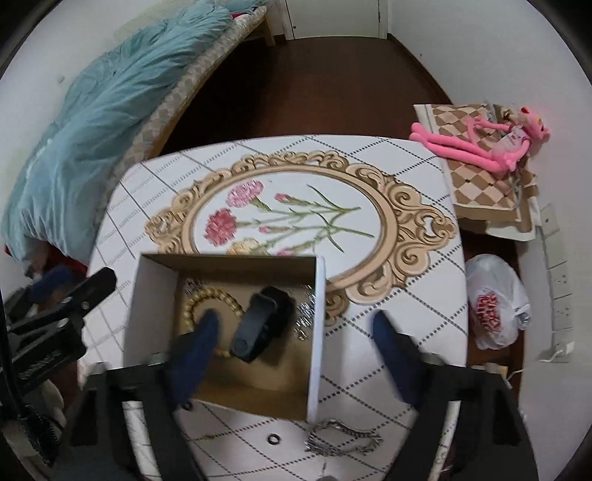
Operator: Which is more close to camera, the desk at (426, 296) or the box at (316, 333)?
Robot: The box sits closer.
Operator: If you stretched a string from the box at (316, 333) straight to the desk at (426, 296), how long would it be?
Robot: ~13.3 cm
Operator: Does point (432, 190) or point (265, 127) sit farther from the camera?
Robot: Point (265, 127) is farther.
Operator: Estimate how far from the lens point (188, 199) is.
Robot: It's roughly 29.5 cm from the lens.
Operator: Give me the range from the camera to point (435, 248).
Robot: It's roughly 21.5 cm from the lens.
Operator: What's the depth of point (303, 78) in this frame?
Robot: About 109.9 cm.
